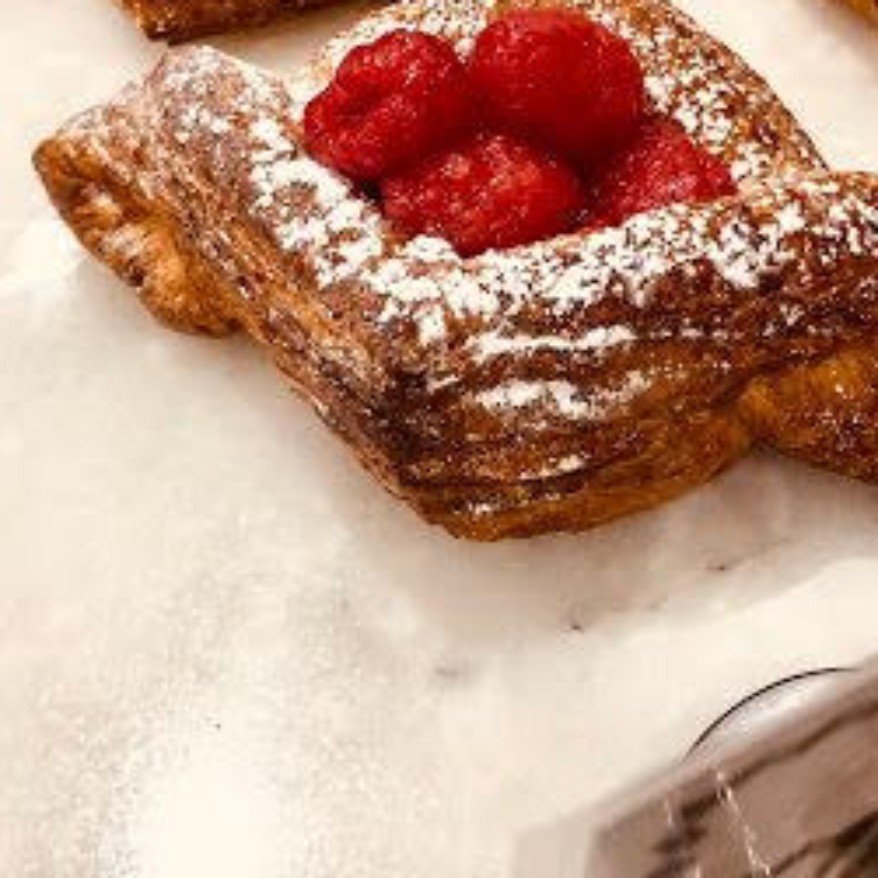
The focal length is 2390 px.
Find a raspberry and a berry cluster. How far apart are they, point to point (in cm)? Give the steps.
Raspberry: at (487, 194), depth: about 27.2 cm
Berry cluster: at (505, 134), depth: about 27.7 cm
Offset in the image plane: about 0.7 cm
Depth offset = 27.7 - 27.2 = 0.5 cm
Straight-line distance = sqrt(offset in the image plane^2 + depth offset^2) = sqrt(0.7^2 + 0.5^2) = 0.9 cm
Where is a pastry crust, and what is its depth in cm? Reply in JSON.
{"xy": [561, 313], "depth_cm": 26.2}
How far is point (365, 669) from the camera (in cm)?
27.5
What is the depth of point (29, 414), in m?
0.298
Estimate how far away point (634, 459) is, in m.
0.272
